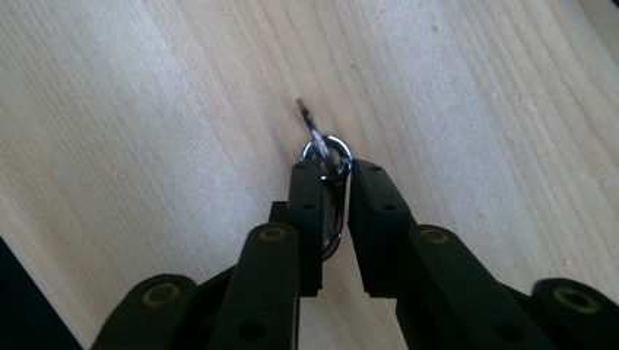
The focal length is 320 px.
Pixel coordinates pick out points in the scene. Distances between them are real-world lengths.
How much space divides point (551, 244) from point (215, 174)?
0.132 metres

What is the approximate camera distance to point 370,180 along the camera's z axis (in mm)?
87

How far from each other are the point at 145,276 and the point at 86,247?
0.024 m

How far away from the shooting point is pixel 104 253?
0.392 feet

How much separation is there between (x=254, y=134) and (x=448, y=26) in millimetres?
77

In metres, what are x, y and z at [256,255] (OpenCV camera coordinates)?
(-0.011, 0.016, 0.065)

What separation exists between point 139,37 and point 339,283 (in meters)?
0.115

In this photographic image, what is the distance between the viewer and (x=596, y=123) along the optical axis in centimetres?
11.5

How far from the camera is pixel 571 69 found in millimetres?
112

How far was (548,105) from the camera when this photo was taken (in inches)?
4.48

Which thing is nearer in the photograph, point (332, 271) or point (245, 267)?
point (245, 267)

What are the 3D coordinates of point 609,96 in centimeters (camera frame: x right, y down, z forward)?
(10.9, -2.9, 11.4)

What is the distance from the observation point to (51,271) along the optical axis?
0.121m

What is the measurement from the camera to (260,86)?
4.36 inches

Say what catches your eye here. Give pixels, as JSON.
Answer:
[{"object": "silver metal key ring", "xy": [327, 149]}]

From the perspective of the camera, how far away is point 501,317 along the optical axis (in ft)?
0.166

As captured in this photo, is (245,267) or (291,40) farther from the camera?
(291,40)
